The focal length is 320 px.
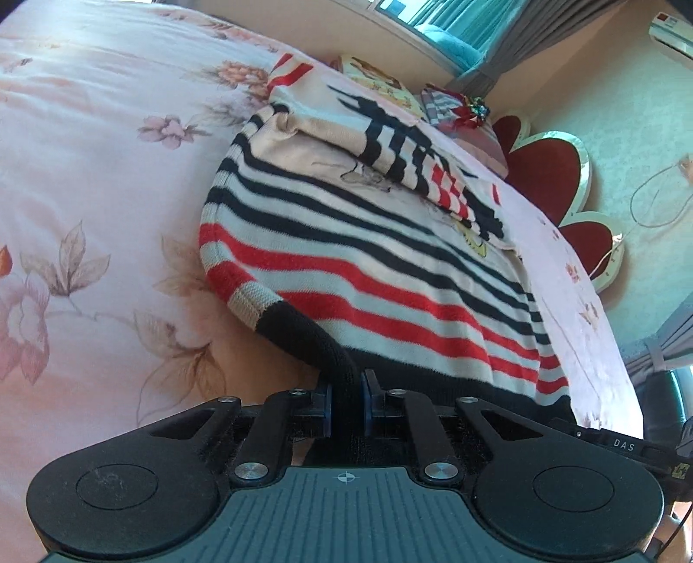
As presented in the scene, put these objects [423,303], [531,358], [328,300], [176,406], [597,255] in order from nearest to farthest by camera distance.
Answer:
[176,406], [328,300], [423,303], [531,358], [597,255]

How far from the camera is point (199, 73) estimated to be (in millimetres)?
283

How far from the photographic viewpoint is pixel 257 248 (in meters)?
0.196

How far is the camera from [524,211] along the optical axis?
0.703 m

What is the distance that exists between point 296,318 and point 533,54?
2354mm

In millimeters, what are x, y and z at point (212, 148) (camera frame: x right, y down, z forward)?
(-113, -126, 231)

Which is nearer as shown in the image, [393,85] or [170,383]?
[170,383]

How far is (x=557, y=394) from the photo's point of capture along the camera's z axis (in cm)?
30.7

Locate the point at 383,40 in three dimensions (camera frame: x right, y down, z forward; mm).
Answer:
(205, -1538, 1449)

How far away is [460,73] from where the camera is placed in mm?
1635

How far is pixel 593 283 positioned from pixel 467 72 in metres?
1.491

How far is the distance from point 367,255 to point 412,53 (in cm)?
198.4

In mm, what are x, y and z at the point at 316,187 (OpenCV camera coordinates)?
(-27, -96, 263)

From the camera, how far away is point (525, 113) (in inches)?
66.79

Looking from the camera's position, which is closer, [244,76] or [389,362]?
[389,362]

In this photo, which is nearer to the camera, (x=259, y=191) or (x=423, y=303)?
(x=259, y=191)

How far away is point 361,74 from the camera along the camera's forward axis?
1294 mm

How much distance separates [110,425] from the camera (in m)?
0.104

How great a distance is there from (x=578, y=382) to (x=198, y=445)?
0.533 meters

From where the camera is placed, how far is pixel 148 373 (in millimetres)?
127

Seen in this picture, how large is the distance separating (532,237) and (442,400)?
1.870ft

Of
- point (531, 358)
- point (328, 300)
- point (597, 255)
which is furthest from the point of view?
point (597, 255)

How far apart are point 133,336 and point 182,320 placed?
0.028 meters
